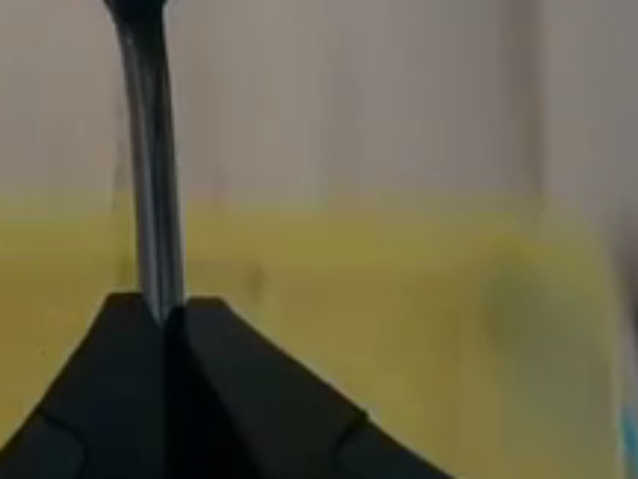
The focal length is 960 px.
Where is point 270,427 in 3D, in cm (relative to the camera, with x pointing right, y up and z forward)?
(-0.4, -1.4, 7.5)

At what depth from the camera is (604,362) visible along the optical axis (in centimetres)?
33.0

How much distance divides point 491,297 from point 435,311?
0.76 inches

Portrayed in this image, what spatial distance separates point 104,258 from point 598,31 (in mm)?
183

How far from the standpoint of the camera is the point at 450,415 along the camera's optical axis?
312 millimetres

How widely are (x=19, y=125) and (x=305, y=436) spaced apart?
230 mm

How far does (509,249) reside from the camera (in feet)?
1.065

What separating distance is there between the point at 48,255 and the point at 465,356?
0.132 meters

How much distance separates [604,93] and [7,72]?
0.196 metres

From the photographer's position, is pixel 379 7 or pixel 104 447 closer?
pixel 104 447

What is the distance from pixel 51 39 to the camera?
28.7 centimetres

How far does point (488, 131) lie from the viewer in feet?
1.076

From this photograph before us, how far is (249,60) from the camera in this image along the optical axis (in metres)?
0.306

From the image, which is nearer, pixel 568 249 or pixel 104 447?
pixel 104 447

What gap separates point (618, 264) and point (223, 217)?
0.425 feet

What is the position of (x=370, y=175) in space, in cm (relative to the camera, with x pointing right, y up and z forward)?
(1.5, 2.0, 31.4)

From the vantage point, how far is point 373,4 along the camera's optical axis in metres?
0.322

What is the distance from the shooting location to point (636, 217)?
340 millimetres

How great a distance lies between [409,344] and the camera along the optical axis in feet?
1.017

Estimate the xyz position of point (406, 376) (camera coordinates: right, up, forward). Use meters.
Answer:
(0.024, -0.042, 0.308)
